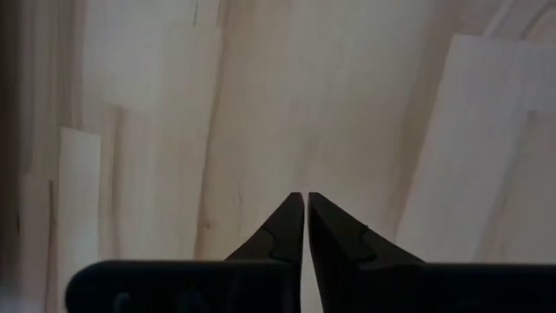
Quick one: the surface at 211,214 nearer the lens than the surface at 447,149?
no
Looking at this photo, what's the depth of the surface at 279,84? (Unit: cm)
It's 18.7 cm away.
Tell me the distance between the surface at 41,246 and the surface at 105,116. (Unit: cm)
roughly 14.3 cm
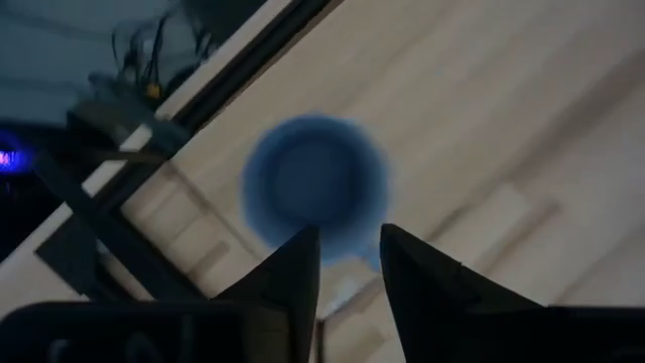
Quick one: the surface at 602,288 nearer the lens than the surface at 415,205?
no
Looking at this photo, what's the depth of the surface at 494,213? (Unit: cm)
It's 33.5 cm away.
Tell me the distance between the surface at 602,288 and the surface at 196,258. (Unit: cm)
roughly 43.0 cm
